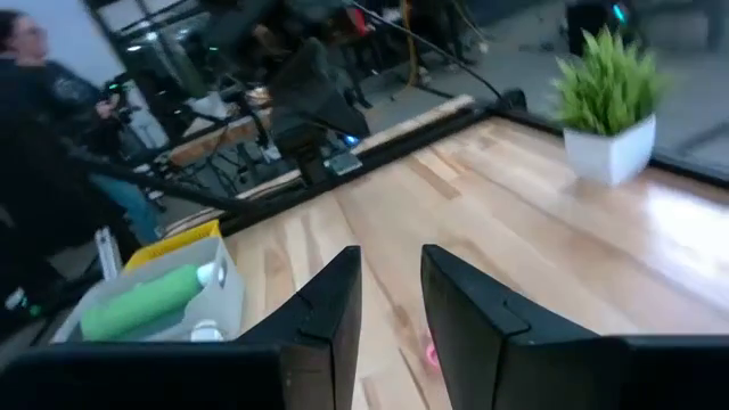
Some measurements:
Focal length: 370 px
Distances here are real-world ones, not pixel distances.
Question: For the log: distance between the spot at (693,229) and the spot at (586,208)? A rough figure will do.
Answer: Approximately 10 cm

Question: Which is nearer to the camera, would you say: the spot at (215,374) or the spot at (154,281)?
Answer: The spot at (215,374)

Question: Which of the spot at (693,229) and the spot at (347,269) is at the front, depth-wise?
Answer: The spot at (347,269)

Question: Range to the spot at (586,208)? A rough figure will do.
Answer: Approximately 43 cm

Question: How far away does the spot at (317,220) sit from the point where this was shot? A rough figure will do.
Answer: Approximately 63 cm

